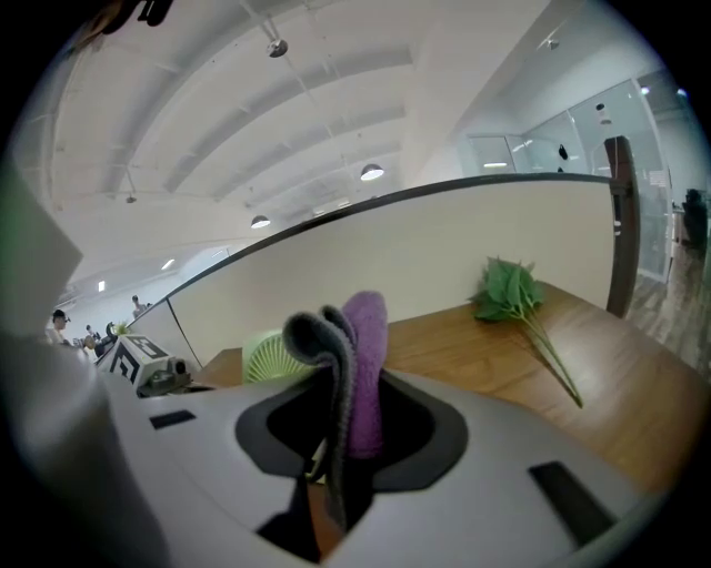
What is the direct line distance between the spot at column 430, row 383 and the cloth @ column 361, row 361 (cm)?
About 3.9 centimeters

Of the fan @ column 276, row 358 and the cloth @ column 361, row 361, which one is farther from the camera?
The fan

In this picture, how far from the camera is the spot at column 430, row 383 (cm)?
About 7.6 centimeters

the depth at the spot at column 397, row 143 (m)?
About 3.703 meters

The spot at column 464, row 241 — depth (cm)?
About 31.2 centimeters

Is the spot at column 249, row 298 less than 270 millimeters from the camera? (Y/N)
N

